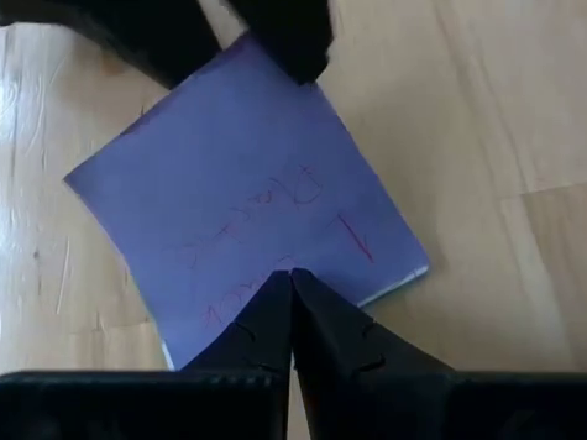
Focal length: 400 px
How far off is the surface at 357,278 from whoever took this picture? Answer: around 10.9 centimeters
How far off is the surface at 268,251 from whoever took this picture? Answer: around 11.4 centimeters
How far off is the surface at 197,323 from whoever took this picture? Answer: around 11.4 centimeters
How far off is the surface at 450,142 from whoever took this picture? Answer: around 11.6 centimeters
